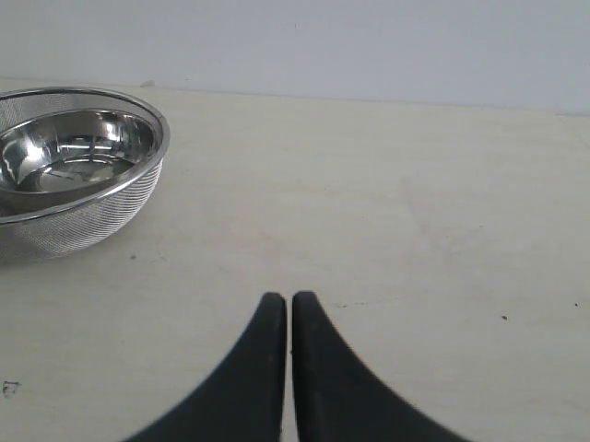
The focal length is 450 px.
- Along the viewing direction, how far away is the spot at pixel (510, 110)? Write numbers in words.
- twenty-six inches
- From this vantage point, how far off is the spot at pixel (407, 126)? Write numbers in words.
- twenty-four inches
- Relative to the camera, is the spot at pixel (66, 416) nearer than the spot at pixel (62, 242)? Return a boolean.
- true
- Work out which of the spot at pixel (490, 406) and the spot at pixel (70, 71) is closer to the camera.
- the spot at pixel (490, 406)
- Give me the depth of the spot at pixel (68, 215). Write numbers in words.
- twelve inches
